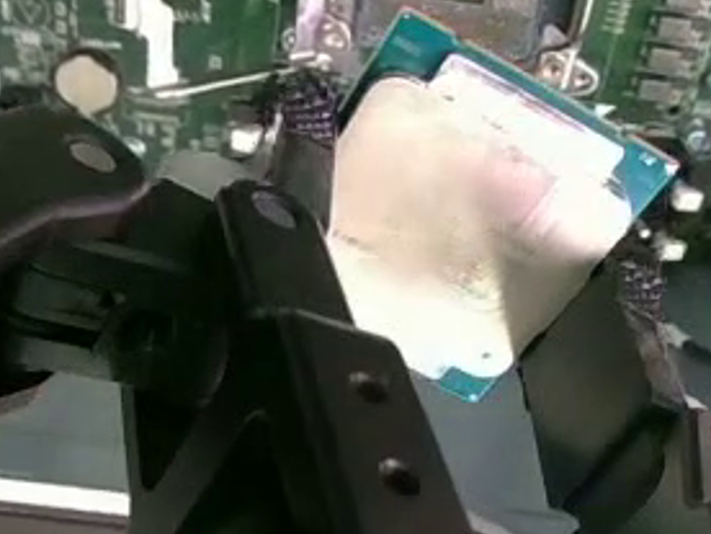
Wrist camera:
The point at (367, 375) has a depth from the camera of 8.8 cm.
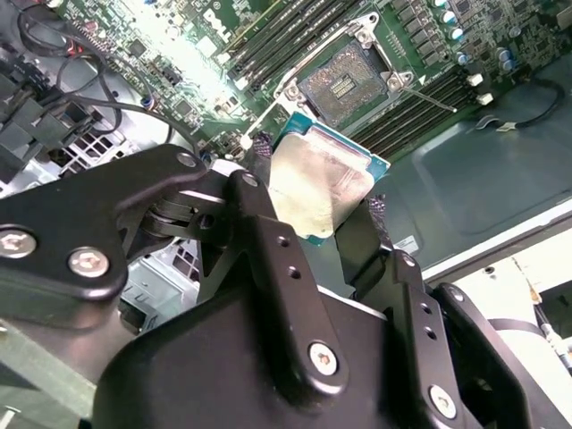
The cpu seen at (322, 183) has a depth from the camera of 14.4 cm.
